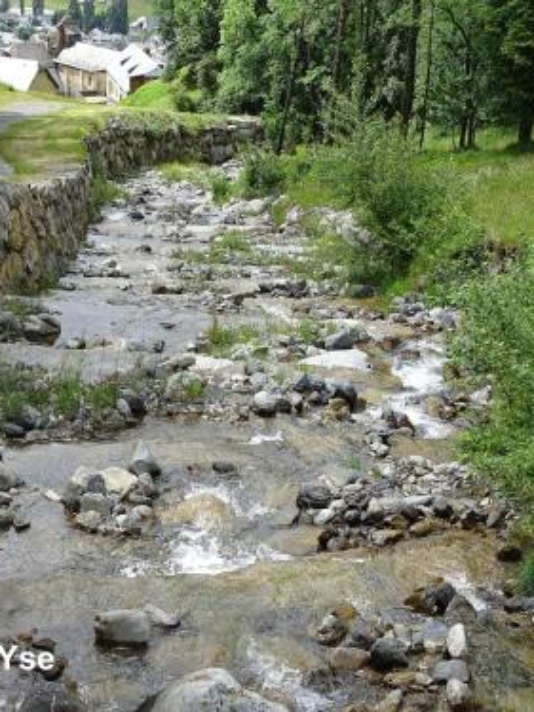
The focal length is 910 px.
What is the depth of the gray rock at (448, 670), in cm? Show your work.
Endpoints: (431, 671), (469, 671)
Actual size: about 30.3 cm
Apparent size = 469 - 431 = 38 px
Depth = focal length * actual size / apparent size = 910 * 30.3 / 38 = 725.6 cm
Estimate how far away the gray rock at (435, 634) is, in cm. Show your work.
Endpoints: (433, 619), (433, 654)
Actual size: about 29.1 cm
Apparent size = 654 - 619 = 35 px
Depth = focal length * actual size / apparent size = 910 * 29.1 / 35 = 756.6 cm
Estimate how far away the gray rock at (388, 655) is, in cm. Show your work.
Endpoints: (369, 653), (407, 653)
Actual size: about 30.8 cm
Apparent size = 407 - 369 = 38 px
Depth = focal length * actual size / apparent size = 910 * 30.8 / 38 = 737.6 cm
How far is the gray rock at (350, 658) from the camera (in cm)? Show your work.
Endpoints: (327, 657), (369, 660)
Actual size: about 34.3 cm
Apparent size = sqrt((369 - 327)^2 + (660 - 657)^2) = 42 px
Depth = focal length * actual size / apparent size = 910 * 34.3 / 42 = 743.2 cm
